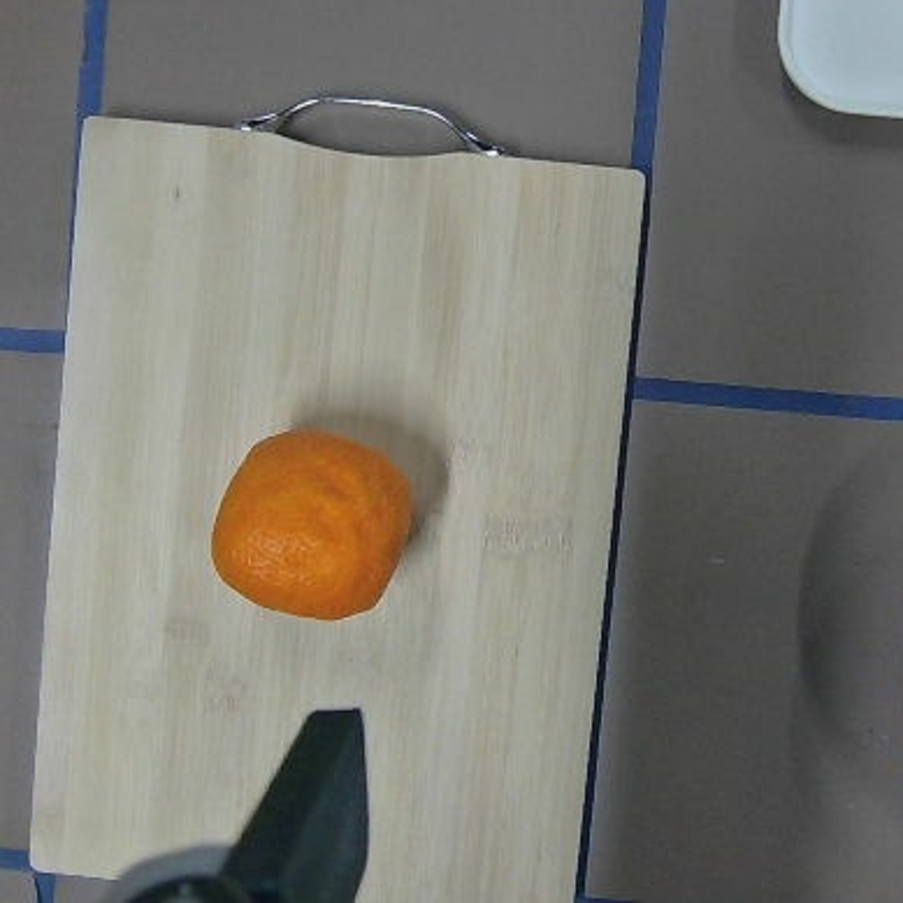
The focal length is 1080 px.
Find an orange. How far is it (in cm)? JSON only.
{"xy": [312, 525], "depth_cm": 40.6}
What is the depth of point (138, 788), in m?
0.479
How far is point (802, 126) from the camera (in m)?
0.473
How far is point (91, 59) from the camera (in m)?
0.469
